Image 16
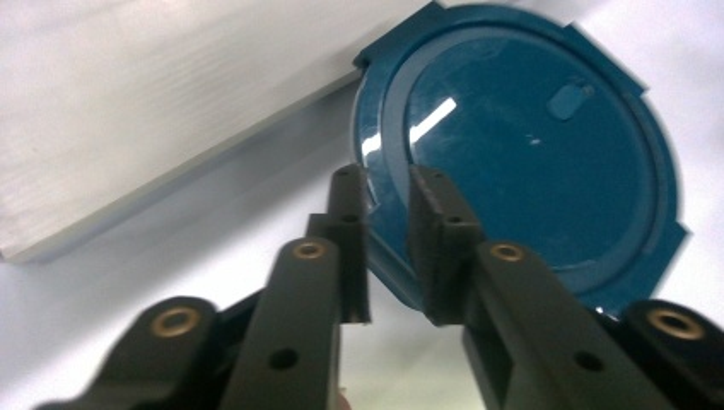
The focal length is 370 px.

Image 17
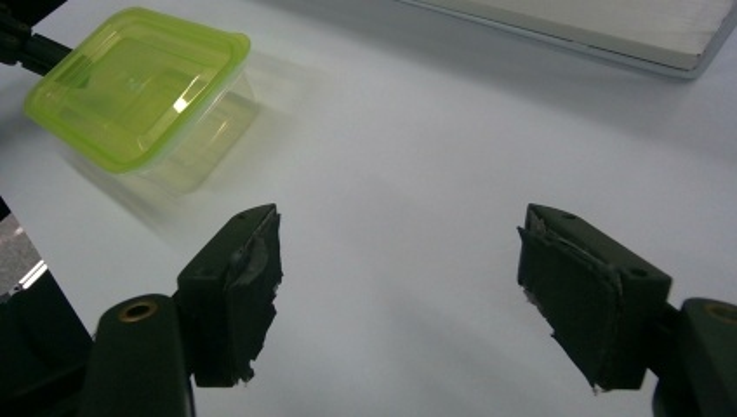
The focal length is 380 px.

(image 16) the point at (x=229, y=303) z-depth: 17.6 centimetres
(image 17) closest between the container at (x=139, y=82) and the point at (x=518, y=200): The point at (x=518, y=200)
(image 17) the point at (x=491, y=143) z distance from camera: 21.3 centimetres
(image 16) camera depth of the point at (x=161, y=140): 18.0 centimetres
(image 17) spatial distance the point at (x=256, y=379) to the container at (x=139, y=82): 20.2 centimetres
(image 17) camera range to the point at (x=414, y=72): 25.2 centimetres
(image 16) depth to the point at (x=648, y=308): 6.2 centimetres
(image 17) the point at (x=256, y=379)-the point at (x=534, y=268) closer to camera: The point at (x=534, y=268)
